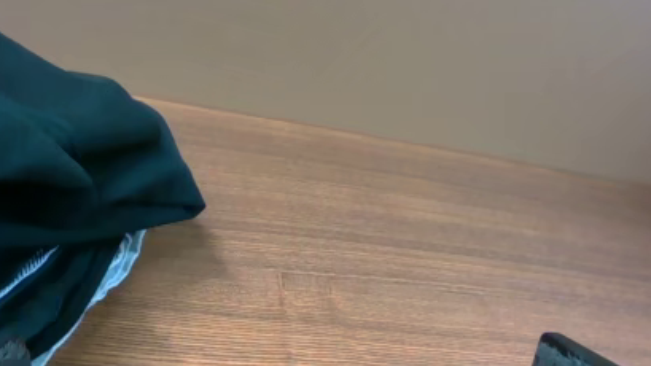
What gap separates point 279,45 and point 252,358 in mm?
372

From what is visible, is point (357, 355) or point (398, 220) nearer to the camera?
point (357, 355)

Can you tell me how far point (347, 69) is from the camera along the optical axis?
0.606 m

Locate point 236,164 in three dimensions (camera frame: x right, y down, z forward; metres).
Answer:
(-0.089, -0.018, 0.506)

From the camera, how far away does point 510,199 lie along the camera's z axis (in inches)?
24.03

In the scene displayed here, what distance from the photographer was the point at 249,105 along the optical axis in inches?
23.93

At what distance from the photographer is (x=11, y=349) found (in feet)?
0.281

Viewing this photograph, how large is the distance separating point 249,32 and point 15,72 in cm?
32.0

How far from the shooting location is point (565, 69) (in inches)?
25.87

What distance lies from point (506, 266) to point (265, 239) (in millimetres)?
225

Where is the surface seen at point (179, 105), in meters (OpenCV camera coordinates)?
(-0.170, -0.089, 0.585)

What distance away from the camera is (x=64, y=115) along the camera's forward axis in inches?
10.24

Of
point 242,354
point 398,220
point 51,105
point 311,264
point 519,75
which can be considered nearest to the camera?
point 51,105

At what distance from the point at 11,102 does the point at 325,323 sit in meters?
0.233

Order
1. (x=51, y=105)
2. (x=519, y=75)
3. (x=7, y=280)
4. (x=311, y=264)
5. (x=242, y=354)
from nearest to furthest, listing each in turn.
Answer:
(x=7, y=280)
(x=51, y=105)
(x=242, y=354)
(x=311, y=264)
(x=519, y=75)

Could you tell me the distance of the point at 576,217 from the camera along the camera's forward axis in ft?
2.028

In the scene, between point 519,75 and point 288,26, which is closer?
point 288,26

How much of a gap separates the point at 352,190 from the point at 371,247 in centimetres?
9.1

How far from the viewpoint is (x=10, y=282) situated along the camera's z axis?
0.739 feet

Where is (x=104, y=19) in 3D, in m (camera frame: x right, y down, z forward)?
(-0.234, -0.172, 0.526)

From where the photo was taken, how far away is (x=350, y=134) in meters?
0.646

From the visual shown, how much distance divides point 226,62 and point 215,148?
0.378 ft

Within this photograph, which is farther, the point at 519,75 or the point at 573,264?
the point at 519,75
